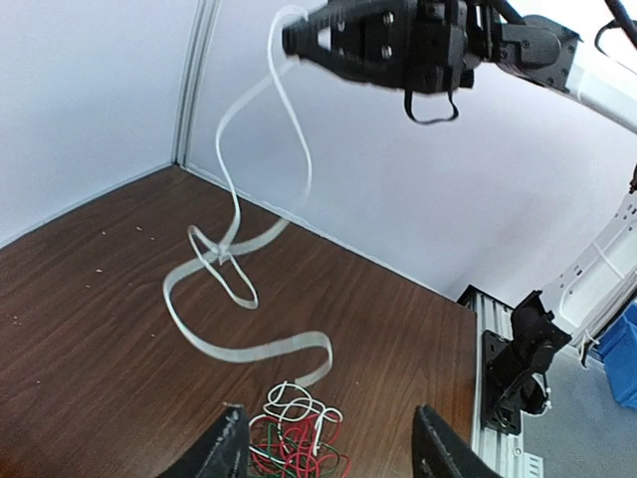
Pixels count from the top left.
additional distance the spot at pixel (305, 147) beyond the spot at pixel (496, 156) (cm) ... 11
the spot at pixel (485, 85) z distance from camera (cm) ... 46
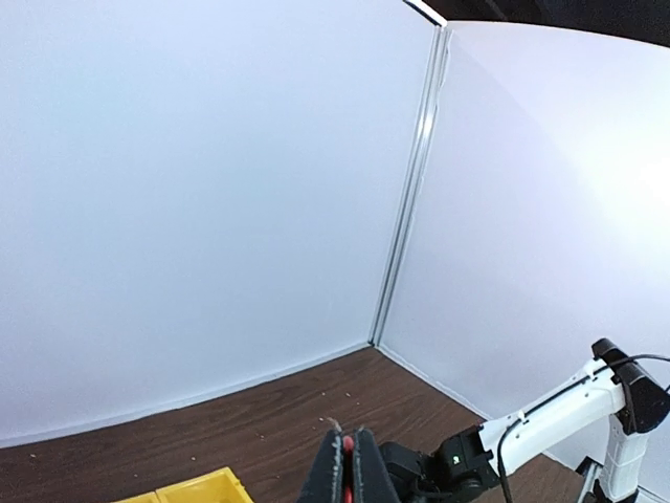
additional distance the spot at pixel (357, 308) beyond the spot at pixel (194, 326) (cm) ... 33
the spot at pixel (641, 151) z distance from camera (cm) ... 52
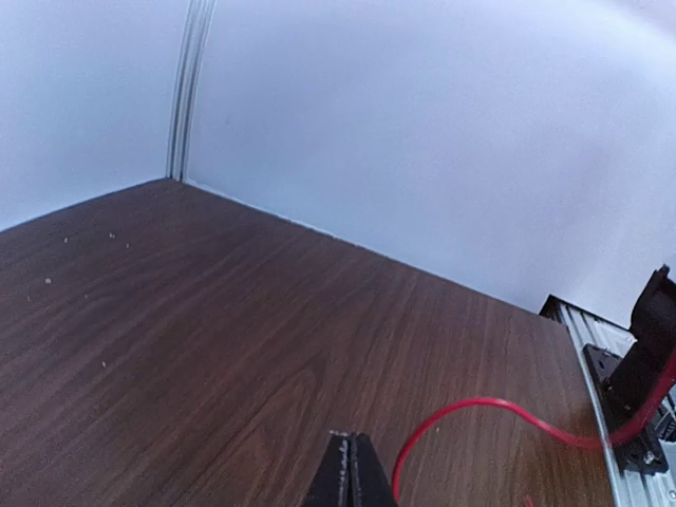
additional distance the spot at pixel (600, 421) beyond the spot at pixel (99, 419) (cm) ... 10
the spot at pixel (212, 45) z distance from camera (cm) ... 52
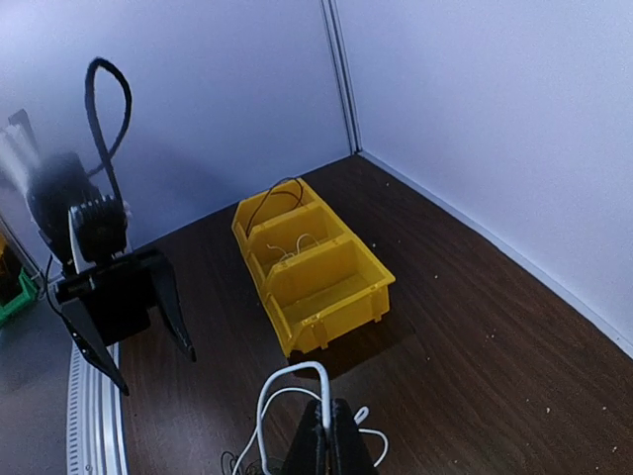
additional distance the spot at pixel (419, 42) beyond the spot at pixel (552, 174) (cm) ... 13
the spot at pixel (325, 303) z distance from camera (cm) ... 53
